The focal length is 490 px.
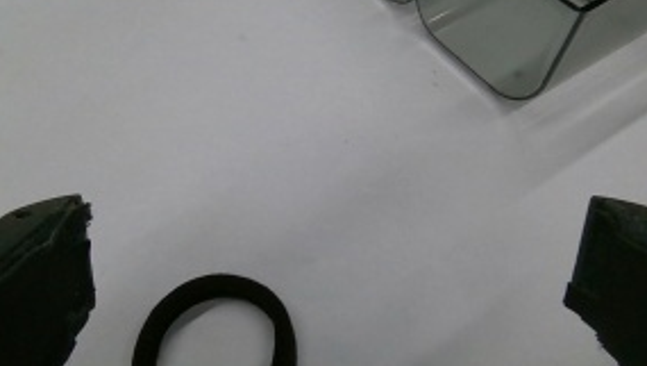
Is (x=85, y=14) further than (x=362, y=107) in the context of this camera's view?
Yes

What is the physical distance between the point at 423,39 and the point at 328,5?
0.04 meters

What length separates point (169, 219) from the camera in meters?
0.16

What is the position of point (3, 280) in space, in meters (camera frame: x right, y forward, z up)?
(-0.042, 0.062, -0.013)

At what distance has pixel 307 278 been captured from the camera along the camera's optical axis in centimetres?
14.5

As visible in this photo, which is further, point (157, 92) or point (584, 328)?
point (157, 92)

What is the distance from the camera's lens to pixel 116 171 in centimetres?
16.6

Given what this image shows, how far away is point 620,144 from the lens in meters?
0.17

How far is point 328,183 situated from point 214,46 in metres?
0.08

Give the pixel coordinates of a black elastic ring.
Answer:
(146, 362)

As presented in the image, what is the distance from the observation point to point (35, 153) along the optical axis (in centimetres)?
17.0

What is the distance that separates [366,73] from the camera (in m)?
0.18

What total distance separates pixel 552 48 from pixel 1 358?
0.490 ft

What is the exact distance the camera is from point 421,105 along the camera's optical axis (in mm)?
177

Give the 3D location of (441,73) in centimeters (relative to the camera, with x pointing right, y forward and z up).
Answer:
(4.3, 18.4, 3.9)

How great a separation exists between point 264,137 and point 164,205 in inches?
1.62

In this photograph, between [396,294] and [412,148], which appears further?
[412,148]

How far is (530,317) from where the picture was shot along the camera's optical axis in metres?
0.14
